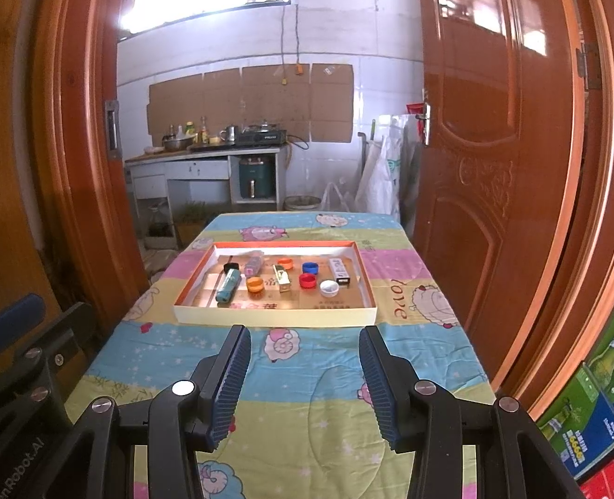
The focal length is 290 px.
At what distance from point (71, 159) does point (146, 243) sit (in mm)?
2105

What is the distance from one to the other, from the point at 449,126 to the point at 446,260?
1.595 ft

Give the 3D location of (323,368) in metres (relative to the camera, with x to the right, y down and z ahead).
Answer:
(0.020, 0.145, 0.331)

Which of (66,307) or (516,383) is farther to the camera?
(516,383)

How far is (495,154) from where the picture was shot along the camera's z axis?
61.4 centimetres

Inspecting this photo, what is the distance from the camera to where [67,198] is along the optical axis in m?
0.291

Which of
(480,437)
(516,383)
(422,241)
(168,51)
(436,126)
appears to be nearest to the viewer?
(480,437)

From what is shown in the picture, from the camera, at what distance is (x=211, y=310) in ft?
1.277

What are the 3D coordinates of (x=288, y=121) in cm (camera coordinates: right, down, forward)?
(-15.0, -102.7, 215.7)

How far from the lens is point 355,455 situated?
222mm

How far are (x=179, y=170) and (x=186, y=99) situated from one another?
0.794m

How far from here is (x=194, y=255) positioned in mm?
604

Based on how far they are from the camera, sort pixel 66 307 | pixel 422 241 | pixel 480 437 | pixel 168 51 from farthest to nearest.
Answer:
1. pixel 168 51
2. pixel 422 241
3. pixel 66 307
4. pixel 480 437

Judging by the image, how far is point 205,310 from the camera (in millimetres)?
389

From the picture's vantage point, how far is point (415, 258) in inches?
23.56

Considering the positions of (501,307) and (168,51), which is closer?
(501,307)

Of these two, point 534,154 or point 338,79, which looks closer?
point 534,154

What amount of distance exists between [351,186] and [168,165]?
143.8 centimetres

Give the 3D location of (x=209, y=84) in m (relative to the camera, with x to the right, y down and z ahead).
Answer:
(-0.816, -1.391, 2.038)

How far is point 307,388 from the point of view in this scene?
0.993 ft

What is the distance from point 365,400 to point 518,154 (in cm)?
62.8

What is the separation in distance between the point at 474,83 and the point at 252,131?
144.1 centimetres

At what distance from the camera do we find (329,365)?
0.335 meters
